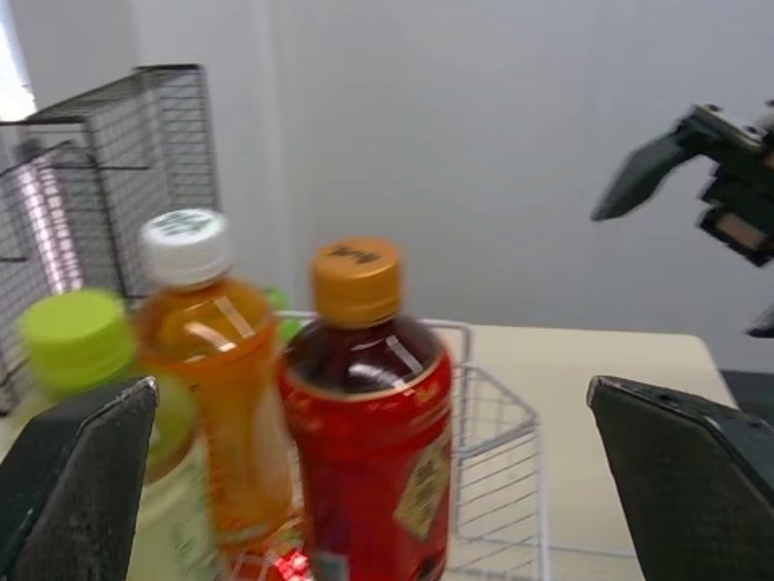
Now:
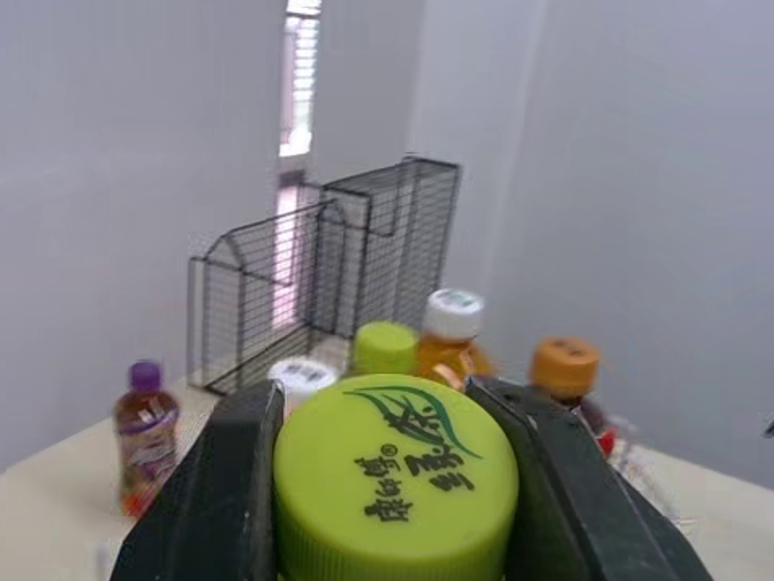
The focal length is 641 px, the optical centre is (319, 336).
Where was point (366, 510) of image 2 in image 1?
moved
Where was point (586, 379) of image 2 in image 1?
[394, 291]
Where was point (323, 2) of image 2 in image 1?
out of view
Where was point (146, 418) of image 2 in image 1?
out of view
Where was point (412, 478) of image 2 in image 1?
moved
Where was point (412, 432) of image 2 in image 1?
moved
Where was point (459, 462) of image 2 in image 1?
moved
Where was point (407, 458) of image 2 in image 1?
moved
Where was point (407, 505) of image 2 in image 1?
moved
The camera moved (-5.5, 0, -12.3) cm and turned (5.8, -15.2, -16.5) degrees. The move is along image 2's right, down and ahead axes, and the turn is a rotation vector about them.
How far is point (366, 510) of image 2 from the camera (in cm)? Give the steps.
Match in image 1: it moved, so can't triangulate
Depth ≈ 7.1 cm
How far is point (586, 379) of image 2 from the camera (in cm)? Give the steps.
Match in image 1: (394, 291)
Lens distortion: small
With the camera's turn undone = (394, 291) rotated by (-5.8, 15.2, 16.5) degrees = (575, 405)
Shift in y = 405 - 379 = 26 px
Pixels from centre = 405 - 336 = 69 px
Depth = (focal length * move down - pixels from centre * move ahead) / shift = (641 * 0 - 69 * (-12.3)) / 26 = (0 - (-848.7)) / 26 = 848.7 / 26 = 32.6 cm
